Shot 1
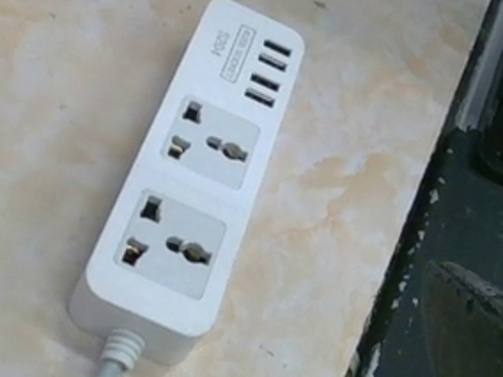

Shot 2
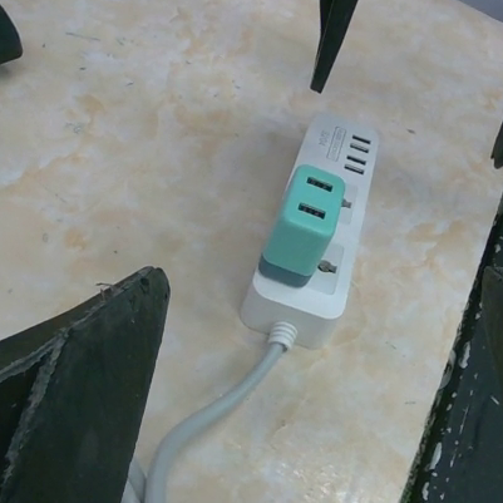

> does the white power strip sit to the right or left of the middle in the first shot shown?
Left
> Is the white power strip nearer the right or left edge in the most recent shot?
Right
